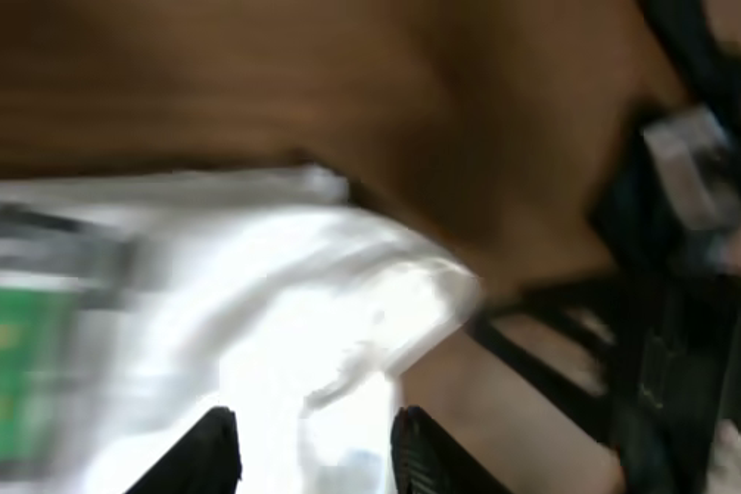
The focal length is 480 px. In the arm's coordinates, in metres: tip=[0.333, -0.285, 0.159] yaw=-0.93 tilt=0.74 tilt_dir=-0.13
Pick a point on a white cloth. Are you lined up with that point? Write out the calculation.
White cloth: at (285, 289)
Spot straight below the gripper: (135, 341)
Gap right in the image ≈ 0.076 m
Gap up in the image ≈ 0.025 m
Image right, in the arm's axes = (cos(yaw), sin(yaw)) = (cos(-0.93), sin(-0.93)) = (0.598, -0.802)
Image up, in the arm's axes = (-sin(yaw), cos(yaw)) = (0.802, 0.598)
Move = gap right * image right + gap up * image up = 0.076 * (0.598, -0.802) + 0.025 * (0.802, 0.598) = (0.065, -0.046) m
Goal = tip + move = (0.333, -0.285) + (0.065, -0.046) = (0.398, -0.331) m
Length of the move = sqrt(0.065^2 + (-0.046)^2) = 0.080 m
Lined up (within 0.02 m)? 0.080 >= 0.02, so no
